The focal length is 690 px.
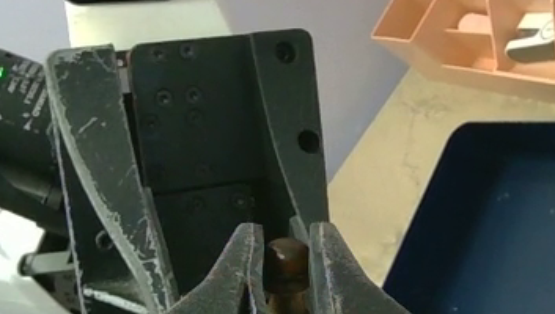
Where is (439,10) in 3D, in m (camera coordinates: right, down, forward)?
(0.158, -0.143, 0.665)

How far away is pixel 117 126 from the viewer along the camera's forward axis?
0.206 m

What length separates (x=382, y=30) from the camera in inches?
29.02

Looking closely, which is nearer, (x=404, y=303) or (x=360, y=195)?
(x=404, y=303)

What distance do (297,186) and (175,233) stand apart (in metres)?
0.044

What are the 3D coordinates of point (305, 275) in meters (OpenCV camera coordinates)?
(0.005, 0.022, 0.128)

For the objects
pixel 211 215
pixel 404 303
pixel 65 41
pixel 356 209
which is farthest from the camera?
pixel 356 209

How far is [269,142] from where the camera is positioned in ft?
0.717

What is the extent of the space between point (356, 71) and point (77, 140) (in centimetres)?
64.9

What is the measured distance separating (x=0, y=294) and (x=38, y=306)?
0.022 m

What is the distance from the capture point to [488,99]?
26.23 inches

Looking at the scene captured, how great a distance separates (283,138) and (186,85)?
3.8 cm

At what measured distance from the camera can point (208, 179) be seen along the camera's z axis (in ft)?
0.739

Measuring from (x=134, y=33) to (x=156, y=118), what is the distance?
0.116 feet

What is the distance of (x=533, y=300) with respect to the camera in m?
0.502

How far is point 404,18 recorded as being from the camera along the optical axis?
732 mm

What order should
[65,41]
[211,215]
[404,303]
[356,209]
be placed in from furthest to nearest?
[356,209], [65,41], [404,303], [211,215]

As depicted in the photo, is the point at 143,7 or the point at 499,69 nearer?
the point at 143,7

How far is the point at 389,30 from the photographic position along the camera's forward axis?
737 mm

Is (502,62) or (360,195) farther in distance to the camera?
(360,195)

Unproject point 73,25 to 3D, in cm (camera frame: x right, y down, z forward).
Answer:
(-7.0, -4.5, 23.8)

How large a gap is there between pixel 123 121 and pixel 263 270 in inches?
3.94

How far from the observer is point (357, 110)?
0.839m
